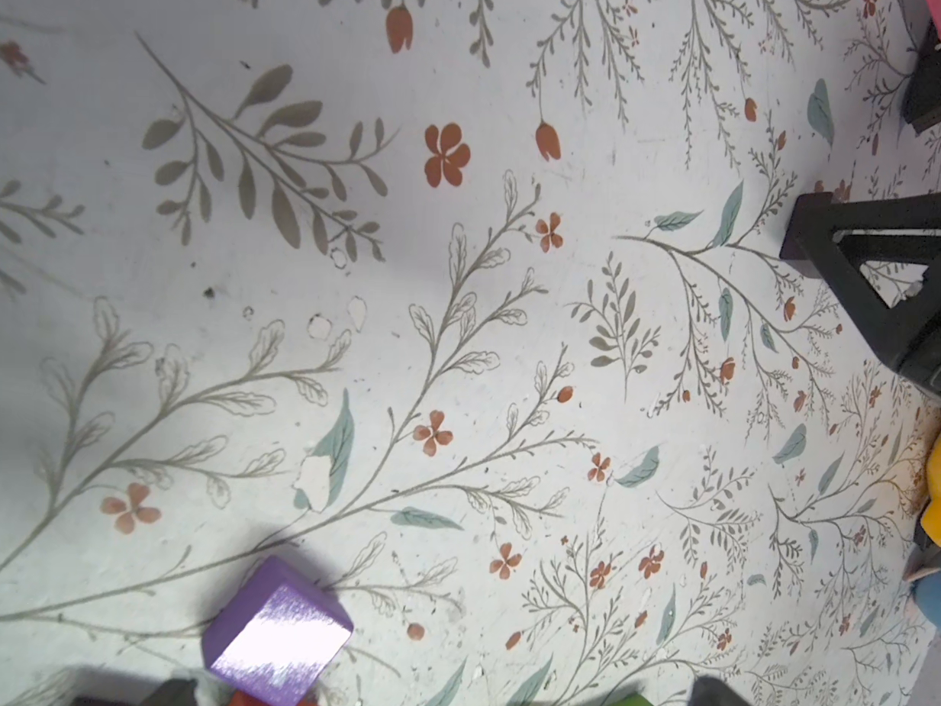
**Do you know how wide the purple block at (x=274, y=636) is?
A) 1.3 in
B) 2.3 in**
A

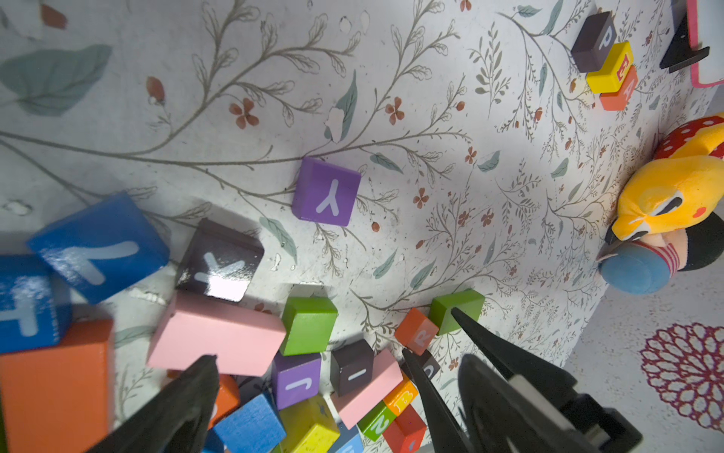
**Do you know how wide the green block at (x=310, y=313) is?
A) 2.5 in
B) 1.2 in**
B

